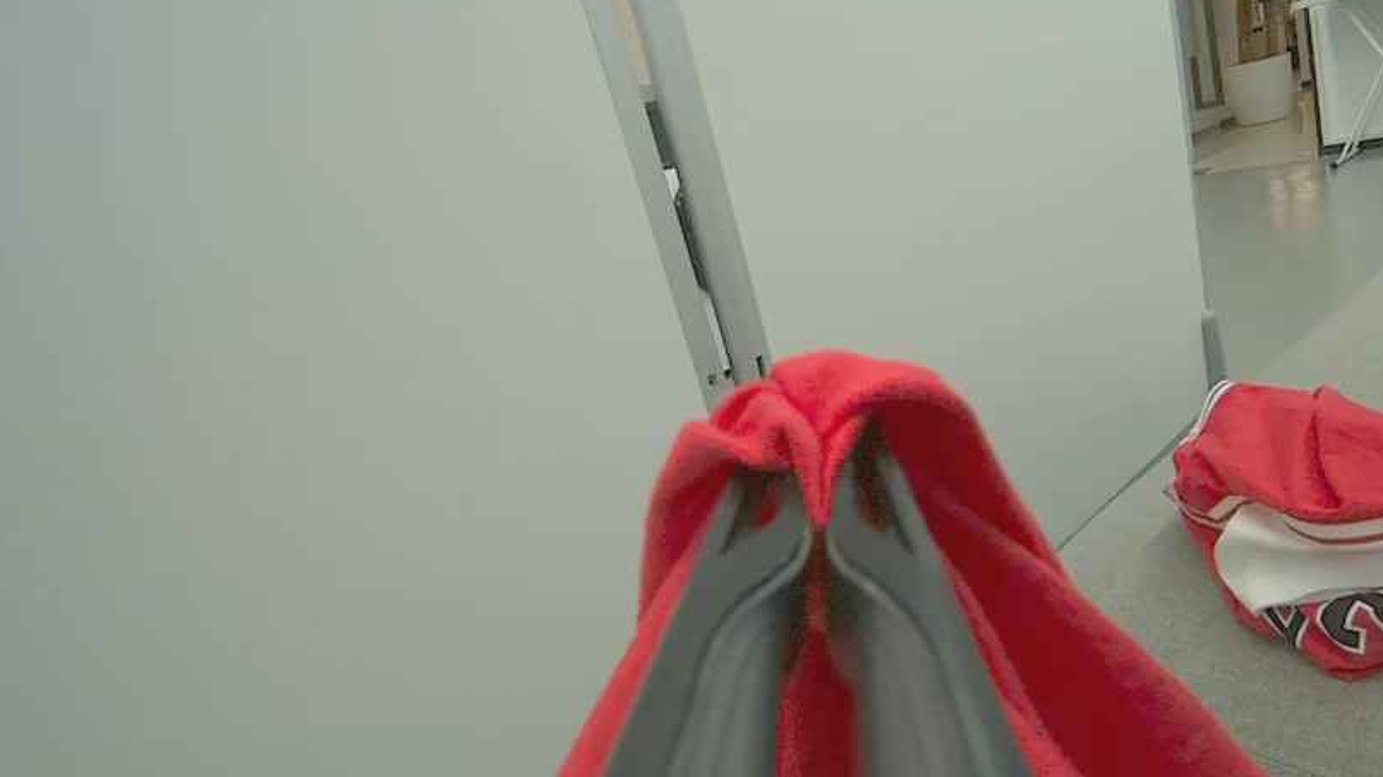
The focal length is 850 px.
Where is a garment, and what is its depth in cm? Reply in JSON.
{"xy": [1358, 508], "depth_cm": 39.3}
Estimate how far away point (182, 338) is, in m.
0.49
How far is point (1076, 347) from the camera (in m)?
1.13
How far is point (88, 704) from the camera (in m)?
0.46
